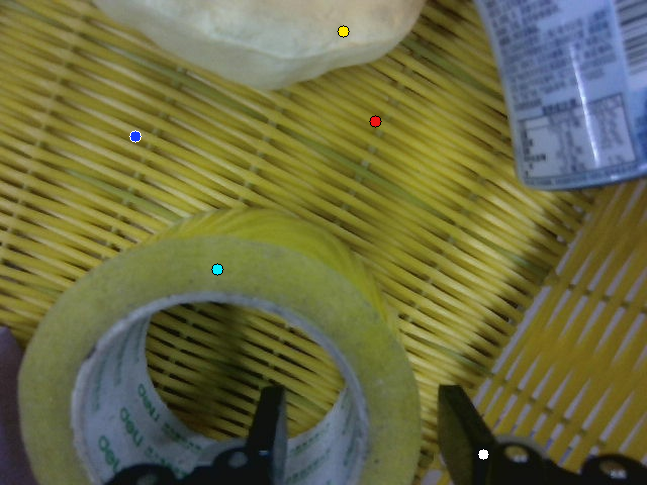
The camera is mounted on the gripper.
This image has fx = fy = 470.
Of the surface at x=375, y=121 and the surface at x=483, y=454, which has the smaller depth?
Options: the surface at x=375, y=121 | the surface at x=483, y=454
the surface at x=483, y=454
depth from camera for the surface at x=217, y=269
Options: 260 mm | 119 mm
119 mm
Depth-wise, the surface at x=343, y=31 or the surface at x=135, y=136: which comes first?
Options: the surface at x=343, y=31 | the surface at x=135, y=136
the surface at x=343, y=31
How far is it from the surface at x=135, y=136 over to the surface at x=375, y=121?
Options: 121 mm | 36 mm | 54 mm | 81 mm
81 mm
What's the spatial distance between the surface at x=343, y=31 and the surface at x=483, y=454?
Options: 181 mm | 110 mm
110 mm
